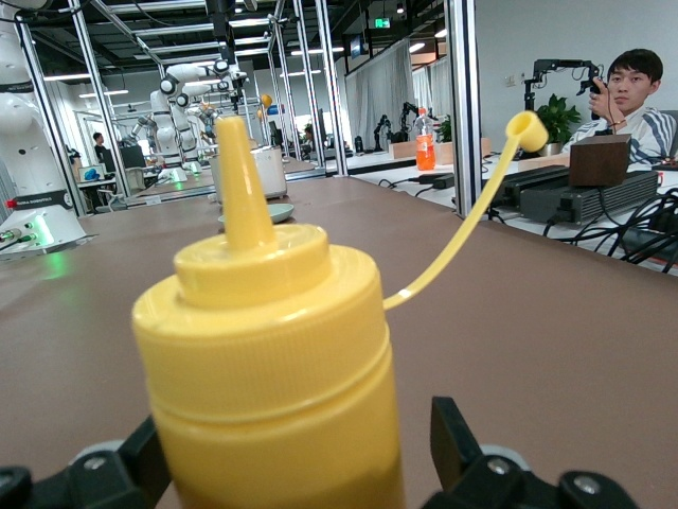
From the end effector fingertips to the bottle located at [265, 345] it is 3.5 in.
